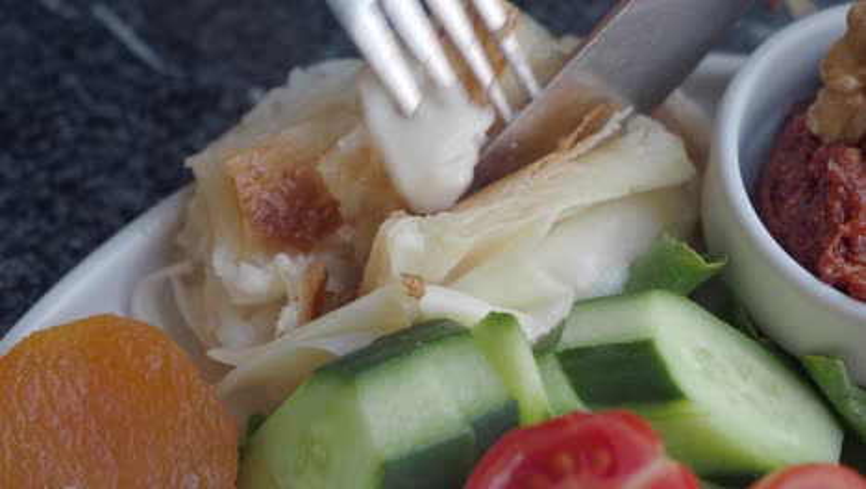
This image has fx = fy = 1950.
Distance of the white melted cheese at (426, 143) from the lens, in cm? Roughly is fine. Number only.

30

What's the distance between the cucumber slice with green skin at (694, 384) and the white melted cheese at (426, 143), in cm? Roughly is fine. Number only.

6

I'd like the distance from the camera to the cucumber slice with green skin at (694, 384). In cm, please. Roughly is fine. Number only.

28

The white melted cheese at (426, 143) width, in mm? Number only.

17

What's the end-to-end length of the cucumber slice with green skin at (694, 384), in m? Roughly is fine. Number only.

0.04

